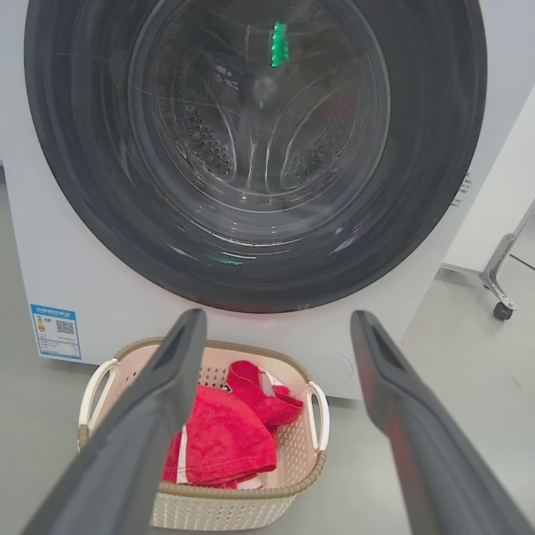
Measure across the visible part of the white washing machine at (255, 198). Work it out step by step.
True span ≈ 47.4 cm
Endpoints: (10, 198), (453, 198)
Span in pixels = 453 - 10 = 443 px
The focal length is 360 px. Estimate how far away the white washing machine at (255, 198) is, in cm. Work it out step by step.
Distance = focal length * true span / span in pixels = 360 * 47.4 / 443 = 38.5 cm
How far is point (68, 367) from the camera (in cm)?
53.0
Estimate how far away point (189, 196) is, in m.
0.410
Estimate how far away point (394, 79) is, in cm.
33.7
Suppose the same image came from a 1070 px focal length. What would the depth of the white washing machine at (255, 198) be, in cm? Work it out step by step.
Distance = focal length * true span / span in pixels = 1070 * 47.4 / 443 = 114.5 cm
